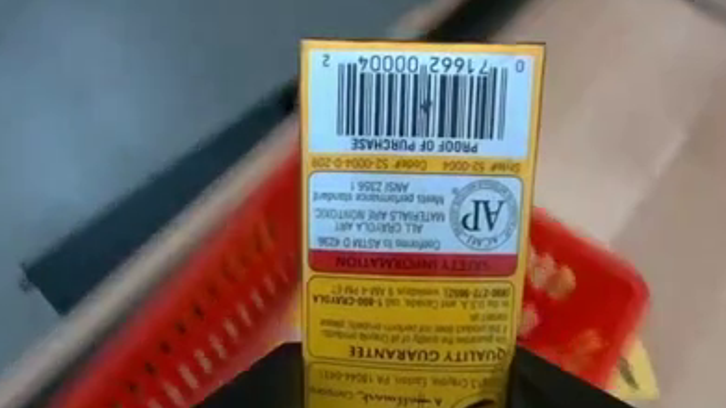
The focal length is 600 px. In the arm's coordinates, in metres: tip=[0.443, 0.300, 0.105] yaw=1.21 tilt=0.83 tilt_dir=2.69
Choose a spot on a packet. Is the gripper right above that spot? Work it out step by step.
Packet: pixel (420, 243)
Going straight down, the gripper lands at: (398, 370)
Error right in the picture: about 0.000 m
Error up in the picture: about 0.013 m
Picture right, in the arm's axes = (cos(yaw), sin(yaw)) = (cos(1.21), sin(1.21)) = (0.353, 0.936)
Picture up, in the arm's axes = (-sin(yaw), cos(yaw)) = (-0.936, 0.353)
Move = error right * picture right + error up * picture up = 0.000 * (0.353, 0.936) + 0.013 * (-0.936, 0.353) = (-0.012, 0.005) m
Goal = tip + move = (0.443, 0.300) + (-0.012, 0.005) = (0.431, 0.305) m
Distance to move = sqrt((-0.012)^2 + 0.005^2) = 0.013 m
Lined up (within 0.02 m)? 0.013 < 0.02, so yes
